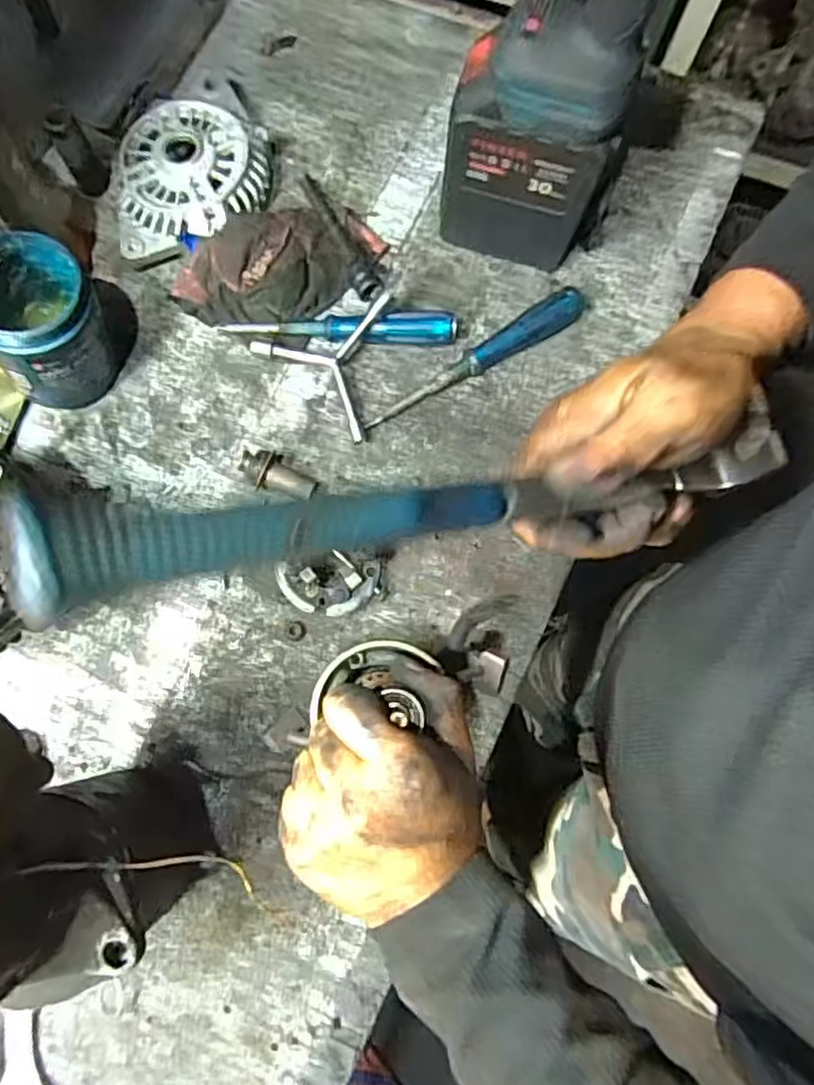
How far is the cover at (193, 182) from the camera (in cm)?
56.7
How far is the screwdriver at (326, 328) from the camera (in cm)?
54.0
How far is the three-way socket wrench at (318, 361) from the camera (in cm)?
52.2
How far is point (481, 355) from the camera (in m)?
0.519
